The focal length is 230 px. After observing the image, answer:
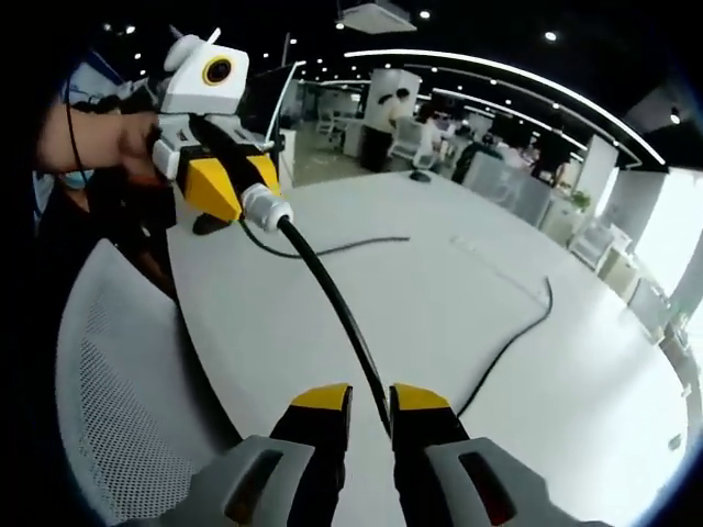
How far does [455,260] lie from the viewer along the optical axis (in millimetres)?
491

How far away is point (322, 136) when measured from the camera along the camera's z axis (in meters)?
4.34

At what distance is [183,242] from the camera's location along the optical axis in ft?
1.28

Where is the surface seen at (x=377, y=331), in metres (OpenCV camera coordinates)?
(0.021, 0.081, 0.317)

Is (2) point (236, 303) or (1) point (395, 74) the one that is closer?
(2) point (236, 303)

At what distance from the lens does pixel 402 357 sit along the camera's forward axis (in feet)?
0.95

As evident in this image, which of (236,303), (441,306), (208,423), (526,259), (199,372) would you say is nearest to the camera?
(208,423)

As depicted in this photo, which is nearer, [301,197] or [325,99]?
[301,197]

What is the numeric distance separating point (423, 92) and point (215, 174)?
6.41 m

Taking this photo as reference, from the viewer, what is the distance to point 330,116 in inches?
162.96

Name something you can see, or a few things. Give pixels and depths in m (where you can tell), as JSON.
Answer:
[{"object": "cable", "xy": [336, 298]}, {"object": "gland", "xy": [263, 205], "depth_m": 0.106}]

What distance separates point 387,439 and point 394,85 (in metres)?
5.82

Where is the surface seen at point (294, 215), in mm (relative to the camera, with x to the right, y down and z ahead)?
(-160, -137, 527)

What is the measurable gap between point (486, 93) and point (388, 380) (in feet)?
19.29

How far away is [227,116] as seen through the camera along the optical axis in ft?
0.49

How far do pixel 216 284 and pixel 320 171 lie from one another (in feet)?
10.41

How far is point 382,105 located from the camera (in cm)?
292.7

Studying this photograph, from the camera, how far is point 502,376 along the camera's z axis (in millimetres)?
277
